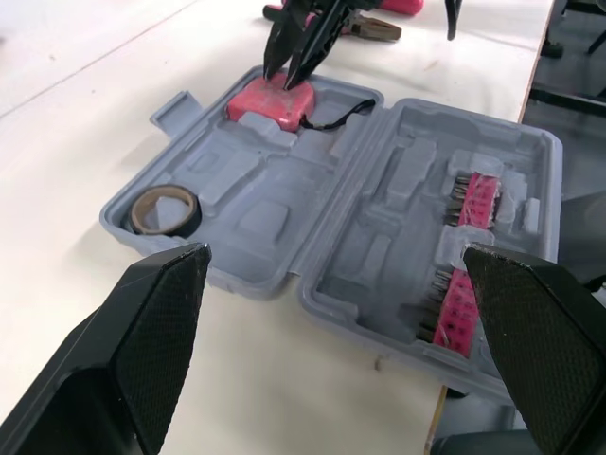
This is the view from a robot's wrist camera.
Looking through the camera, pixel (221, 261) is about 0.21 metres away.
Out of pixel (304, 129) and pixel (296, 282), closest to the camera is pixel (296, 282).
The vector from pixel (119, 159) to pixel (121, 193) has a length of 0.06 metres.
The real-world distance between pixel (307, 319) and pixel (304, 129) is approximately 0.16 metres.
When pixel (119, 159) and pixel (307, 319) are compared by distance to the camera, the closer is pixel (307, 319).
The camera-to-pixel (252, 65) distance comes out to 0.36 metres.
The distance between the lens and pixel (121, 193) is 0.24 metres.
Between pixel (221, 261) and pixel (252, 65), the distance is 0.23 metres.
